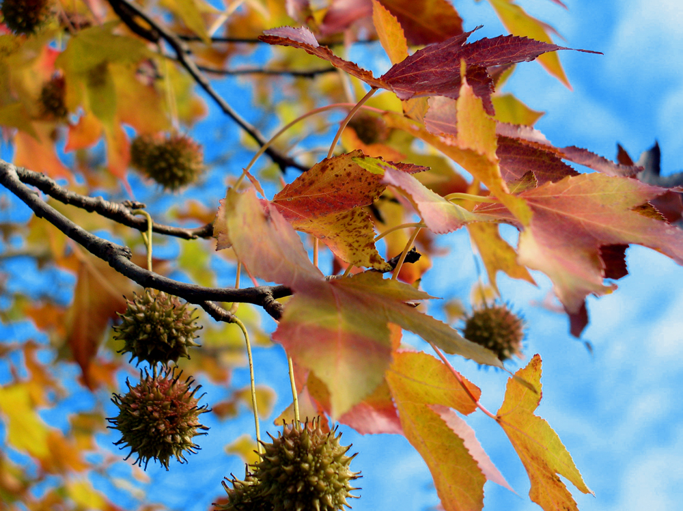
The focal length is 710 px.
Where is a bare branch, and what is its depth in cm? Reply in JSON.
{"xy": [108, 207], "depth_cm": 27.1}
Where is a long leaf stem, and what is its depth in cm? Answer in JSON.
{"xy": [290, 125], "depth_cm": 28.0}
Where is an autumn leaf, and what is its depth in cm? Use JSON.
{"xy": [338, 207], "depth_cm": 21.5}
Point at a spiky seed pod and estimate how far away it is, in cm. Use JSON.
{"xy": [159, 418], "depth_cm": 24.0}
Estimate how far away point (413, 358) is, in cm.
21.9
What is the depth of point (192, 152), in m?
0.41
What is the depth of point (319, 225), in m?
0.22
